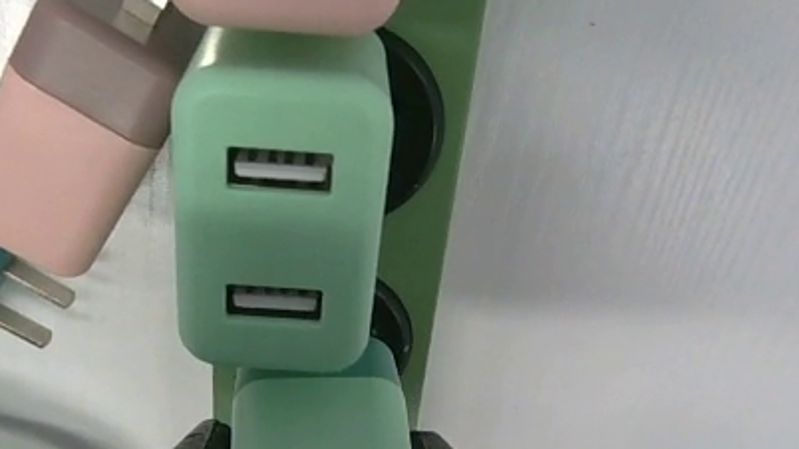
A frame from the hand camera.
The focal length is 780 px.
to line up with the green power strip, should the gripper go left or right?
Right
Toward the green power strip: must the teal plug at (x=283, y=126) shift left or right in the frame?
Right
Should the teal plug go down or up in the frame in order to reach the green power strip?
Up
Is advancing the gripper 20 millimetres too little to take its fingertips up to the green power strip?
Yep
